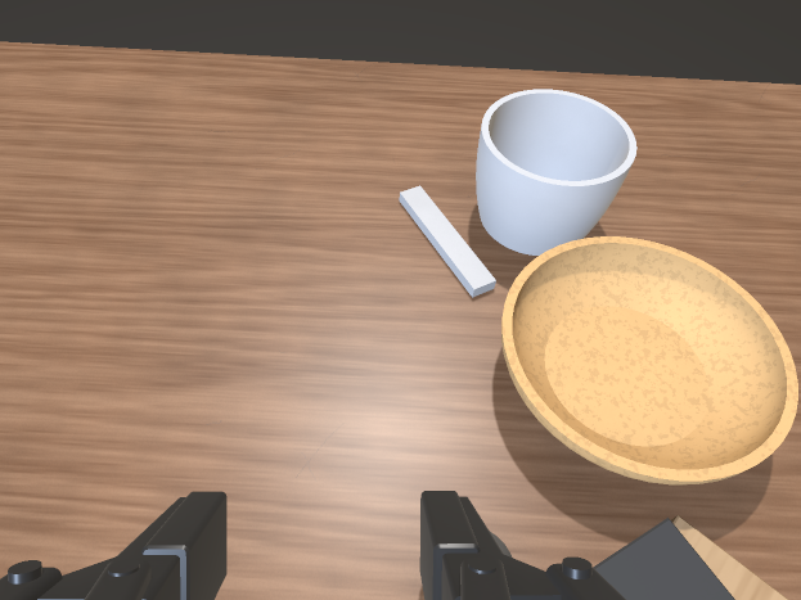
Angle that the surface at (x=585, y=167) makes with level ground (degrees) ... 81°
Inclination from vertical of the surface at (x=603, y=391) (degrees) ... 90°
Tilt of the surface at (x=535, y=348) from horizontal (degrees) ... 32°
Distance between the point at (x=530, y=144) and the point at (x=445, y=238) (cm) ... 8 centimeters
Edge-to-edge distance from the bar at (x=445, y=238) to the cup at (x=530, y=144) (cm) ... 2 centimeters
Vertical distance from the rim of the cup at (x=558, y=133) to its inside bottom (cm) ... 6 centimeters
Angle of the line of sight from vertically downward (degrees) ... 38°
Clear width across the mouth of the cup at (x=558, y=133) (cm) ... 7 centimeters
